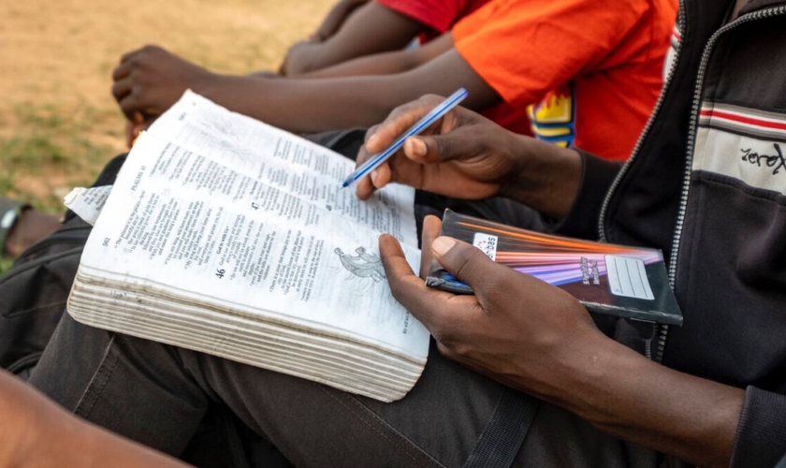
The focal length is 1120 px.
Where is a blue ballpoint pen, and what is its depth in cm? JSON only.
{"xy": [405, 136], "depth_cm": 89.6}
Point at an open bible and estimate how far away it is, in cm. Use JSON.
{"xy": [253, 255], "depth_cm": 76.8}
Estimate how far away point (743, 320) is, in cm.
78.3
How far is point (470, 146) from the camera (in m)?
0.922
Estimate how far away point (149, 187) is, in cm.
77.8
